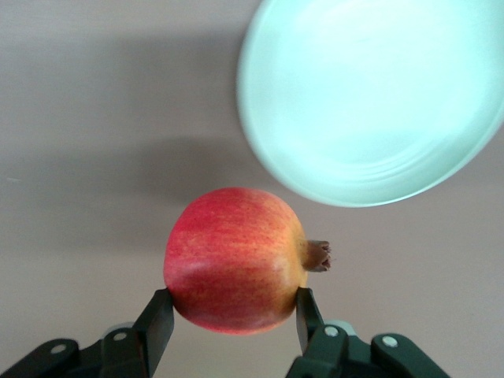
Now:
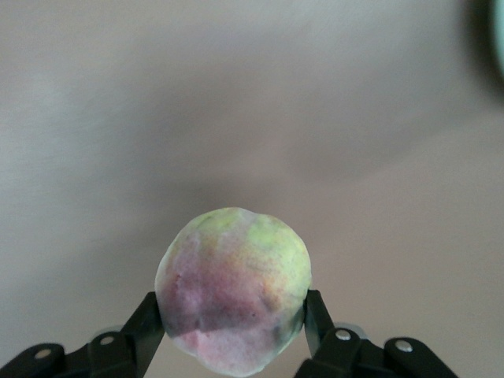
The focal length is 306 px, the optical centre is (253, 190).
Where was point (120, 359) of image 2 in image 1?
on the gripper
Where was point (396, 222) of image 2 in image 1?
[165, 217]
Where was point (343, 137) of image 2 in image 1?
[130, 127]
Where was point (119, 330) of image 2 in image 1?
on the gripper
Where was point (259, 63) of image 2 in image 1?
[67, 33]
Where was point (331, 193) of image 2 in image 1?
[113, 169]
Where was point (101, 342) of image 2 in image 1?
on the gripper
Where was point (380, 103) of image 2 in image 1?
[163, 112]
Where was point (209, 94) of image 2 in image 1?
[19, 38]
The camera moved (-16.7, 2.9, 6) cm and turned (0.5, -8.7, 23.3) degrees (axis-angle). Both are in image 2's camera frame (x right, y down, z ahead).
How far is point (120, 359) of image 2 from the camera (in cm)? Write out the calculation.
In image 1: it moves with the camera, so can't triangulate
Depth ≈ 9.7 cm
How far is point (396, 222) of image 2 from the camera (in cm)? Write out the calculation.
In image 1: (165, 217)
Lens distortion: small
Without the rotation = (165, 217) rotated by (-0.5, 8.7, -23.3) degrees = (230, 241)
Parallax in x = 230 − 396 = -166 px
Pixels from centre = 230 − 253 = -23 px
Depth = (focal length × move right − pixels from centre × move ahead) / parallax = (306 × (-16.7) − (-23) × 6) / (-166) = (-5110.2 − (-138)) / (-166) = -4972.2 / (-166) = 30.0 cm
